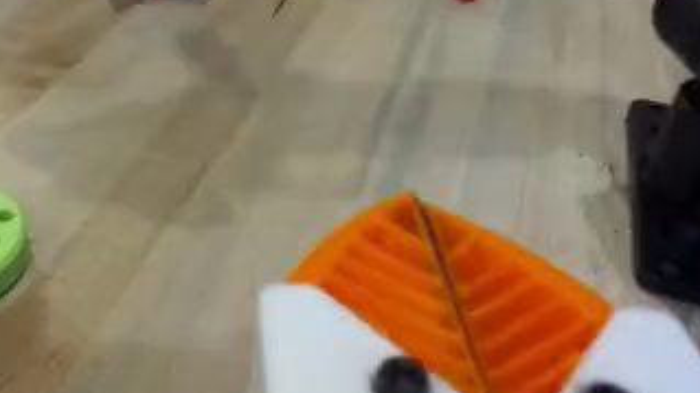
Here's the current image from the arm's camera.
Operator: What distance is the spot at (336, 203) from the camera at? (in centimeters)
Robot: 47.4 cm
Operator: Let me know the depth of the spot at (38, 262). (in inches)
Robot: 15.5 in
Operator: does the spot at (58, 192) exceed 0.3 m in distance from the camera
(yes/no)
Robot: yes
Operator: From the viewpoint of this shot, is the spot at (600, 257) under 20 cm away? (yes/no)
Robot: no
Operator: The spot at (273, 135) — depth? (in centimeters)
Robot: 52.2 cm
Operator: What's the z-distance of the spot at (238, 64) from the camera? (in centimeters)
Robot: 59.2 cm
